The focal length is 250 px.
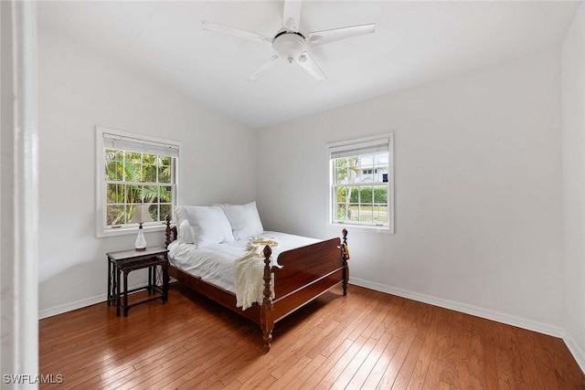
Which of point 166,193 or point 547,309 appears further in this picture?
point 166,193

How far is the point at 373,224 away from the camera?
131 inches

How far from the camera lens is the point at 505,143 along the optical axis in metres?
2.44

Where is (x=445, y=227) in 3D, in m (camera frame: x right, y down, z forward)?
(1.69, 0.36, 2.75)

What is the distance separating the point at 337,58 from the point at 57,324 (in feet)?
12.6

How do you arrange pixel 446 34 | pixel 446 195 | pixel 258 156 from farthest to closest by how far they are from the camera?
pixel 258 156, pixel 446 195, pixel 446 34

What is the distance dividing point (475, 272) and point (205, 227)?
9.90 ft

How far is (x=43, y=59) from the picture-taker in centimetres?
250

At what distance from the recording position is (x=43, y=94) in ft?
8.25

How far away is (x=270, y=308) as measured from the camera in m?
2.05

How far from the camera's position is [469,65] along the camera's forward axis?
2.54 meters

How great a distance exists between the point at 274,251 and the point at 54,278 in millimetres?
2296

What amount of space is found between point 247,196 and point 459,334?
3.50 m

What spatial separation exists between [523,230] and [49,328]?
4525 mm

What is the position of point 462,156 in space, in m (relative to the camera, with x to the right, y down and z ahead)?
(1.80, -0.41, 2.66)

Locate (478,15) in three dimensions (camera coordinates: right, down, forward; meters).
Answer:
(1.49, -1.44, 2.00)

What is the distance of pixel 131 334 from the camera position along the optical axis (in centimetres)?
225

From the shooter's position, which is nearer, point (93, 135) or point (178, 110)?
point (93, 135)

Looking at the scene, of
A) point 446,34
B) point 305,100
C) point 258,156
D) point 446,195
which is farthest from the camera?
point 258,156

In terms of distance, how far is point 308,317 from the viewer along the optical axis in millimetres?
2555

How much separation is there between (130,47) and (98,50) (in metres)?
0.43

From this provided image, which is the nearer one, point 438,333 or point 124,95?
point 438,333

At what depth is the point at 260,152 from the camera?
15.3ft
